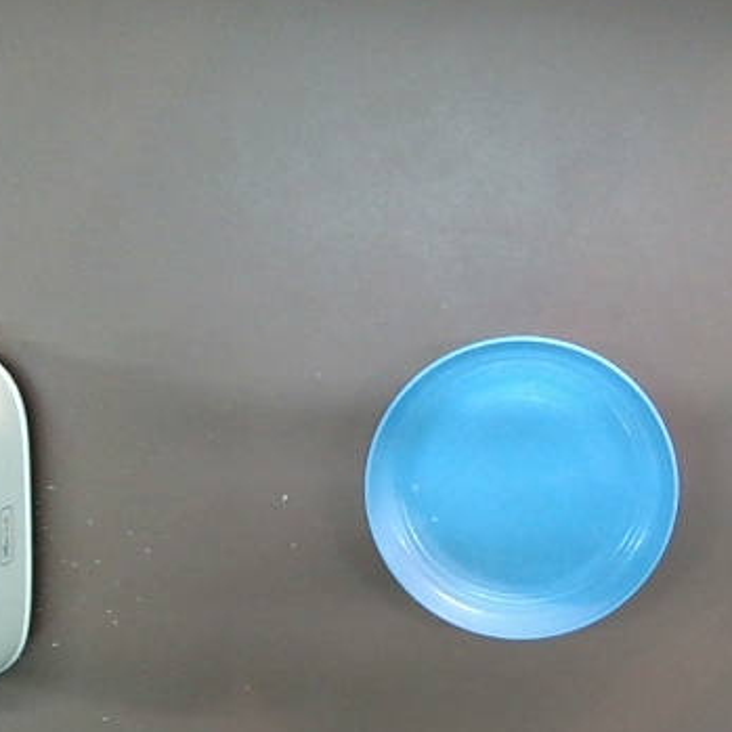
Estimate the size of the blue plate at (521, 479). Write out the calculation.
True size ≈ 19.9 cm
Opposite edges: (366, 488), (678, 488)
Size in pixels = 678 − 366 = 312 px
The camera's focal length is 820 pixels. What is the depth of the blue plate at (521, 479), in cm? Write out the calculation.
Distance from the camera = focal length × true size ÷ size in pixels = 820 × 19.9 ÷ 312 = 52.3 cm
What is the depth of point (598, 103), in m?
0.488
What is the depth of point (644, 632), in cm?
56.1
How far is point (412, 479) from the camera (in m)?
0.530
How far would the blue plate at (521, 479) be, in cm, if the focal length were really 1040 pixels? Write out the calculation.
Distance from the camera = focal length × true size ÷ size in pixels = 1040 × 19.9 ÷ 312 = 66.3 cm
